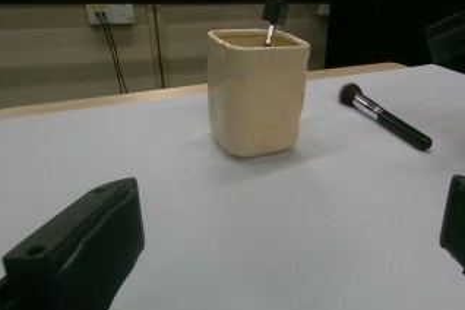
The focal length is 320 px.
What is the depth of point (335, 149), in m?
0.35
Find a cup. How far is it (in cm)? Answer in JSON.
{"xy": [256, 92], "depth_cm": 27.8}
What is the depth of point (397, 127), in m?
0.38
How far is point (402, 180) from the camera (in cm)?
30.5
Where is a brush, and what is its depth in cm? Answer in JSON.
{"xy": [386, 119], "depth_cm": 39.5}
